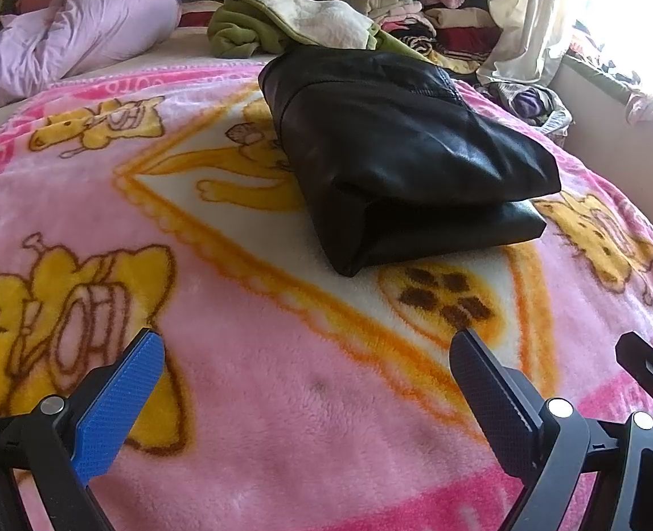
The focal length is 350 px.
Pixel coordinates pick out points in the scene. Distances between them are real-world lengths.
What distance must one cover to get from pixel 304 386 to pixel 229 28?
36.86 inches

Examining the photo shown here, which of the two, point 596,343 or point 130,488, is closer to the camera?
point 130,488

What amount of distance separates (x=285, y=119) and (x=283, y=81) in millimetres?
66

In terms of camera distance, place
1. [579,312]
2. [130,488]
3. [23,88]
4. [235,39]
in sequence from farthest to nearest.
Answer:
[235,39], [23,88], [579,312], [130,488]

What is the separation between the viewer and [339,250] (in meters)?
0.244

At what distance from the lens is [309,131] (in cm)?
25.4

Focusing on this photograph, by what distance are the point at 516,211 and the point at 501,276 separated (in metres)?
0.061

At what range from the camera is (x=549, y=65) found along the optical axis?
143.4cm

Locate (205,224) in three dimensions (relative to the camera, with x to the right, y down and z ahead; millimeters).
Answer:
(-95, -32, 263)

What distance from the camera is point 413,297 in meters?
0.236

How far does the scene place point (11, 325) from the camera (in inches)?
6.27

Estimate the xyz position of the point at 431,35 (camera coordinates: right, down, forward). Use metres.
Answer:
(0.558, -1.145, 1.446)

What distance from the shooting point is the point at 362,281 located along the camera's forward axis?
24.4cm

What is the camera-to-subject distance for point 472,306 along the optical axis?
237 mm

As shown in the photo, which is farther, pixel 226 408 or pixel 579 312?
pixel 579 312

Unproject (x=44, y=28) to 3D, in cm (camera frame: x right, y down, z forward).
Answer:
(-71.5, -58.9, 51.4)

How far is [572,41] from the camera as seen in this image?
1337 mm

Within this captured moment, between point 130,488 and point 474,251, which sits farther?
point 474,251

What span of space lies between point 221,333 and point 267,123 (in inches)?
12.82

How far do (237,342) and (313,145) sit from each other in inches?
5.76

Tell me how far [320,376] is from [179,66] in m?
0.715

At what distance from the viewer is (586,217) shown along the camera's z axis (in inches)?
14.43

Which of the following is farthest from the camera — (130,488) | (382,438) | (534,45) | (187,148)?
(534,45)
